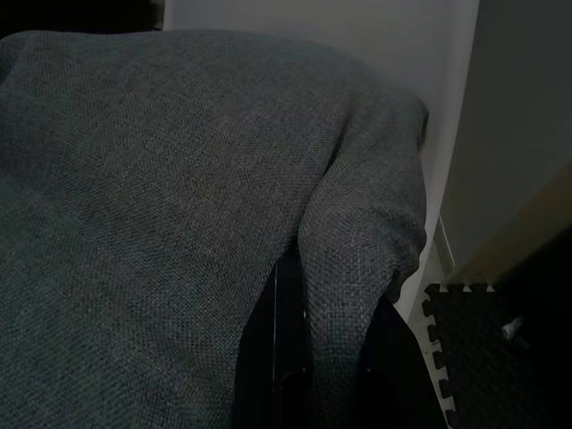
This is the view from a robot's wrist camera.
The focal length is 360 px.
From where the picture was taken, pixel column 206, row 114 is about 11.7cm away.
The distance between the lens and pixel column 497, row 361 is 79.3cm.
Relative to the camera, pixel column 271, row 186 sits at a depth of 10.9cm.
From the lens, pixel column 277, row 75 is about 13.8cm away.
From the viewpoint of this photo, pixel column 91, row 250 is 9.4cm away.
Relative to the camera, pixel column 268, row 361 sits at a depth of 6.4cm.
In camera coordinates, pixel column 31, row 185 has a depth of 10.7cm.
